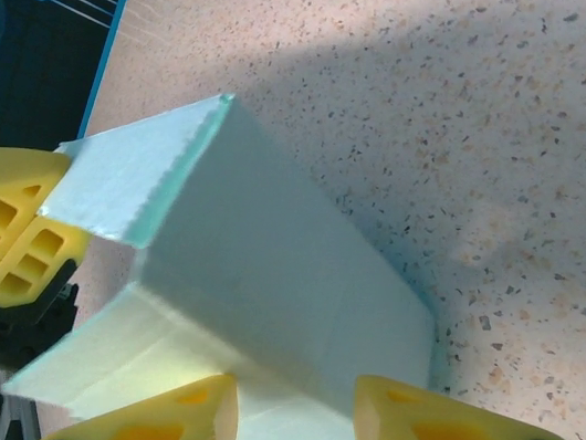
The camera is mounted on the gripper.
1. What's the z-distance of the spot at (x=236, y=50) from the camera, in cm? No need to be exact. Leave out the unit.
31
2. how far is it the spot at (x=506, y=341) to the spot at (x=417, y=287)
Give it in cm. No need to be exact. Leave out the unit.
4
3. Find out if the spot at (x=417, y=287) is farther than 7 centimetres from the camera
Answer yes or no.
Yes
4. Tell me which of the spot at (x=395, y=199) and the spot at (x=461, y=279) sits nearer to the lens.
spot at (x=461, y=279)
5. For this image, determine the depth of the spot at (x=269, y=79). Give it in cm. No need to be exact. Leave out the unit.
26
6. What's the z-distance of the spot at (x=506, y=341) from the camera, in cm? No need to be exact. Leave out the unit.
13
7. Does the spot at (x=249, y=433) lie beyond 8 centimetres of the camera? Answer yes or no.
Yes
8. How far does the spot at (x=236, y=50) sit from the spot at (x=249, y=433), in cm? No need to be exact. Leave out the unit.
26
